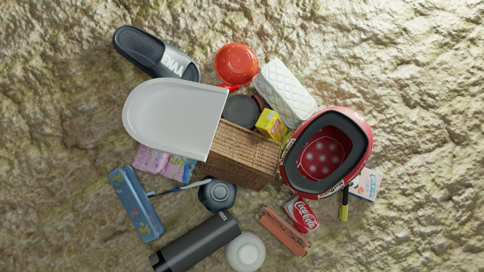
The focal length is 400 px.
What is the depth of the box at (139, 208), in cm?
102.5
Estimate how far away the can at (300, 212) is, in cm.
110.7
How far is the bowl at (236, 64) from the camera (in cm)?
112.0
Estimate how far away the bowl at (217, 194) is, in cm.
107.5
